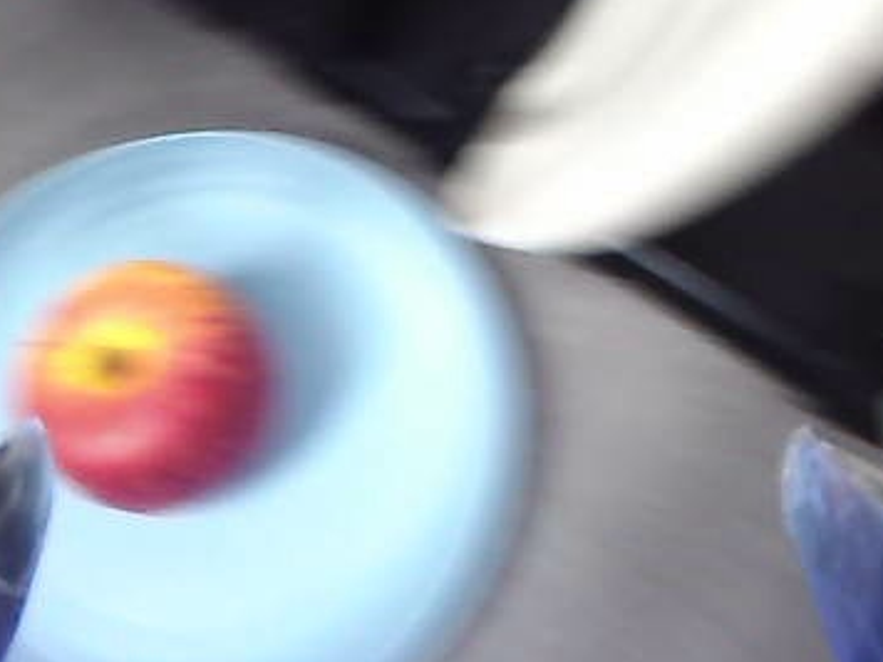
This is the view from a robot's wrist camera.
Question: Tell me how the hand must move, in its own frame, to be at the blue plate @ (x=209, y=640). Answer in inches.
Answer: Left 2.5 in / down 6.2 in / forward 6.1 in

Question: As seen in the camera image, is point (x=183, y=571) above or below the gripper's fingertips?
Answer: Below

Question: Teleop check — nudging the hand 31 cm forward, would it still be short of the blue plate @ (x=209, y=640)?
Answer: No

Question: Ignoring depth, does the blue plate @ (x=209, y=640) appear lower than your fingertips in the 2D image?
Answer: Yes

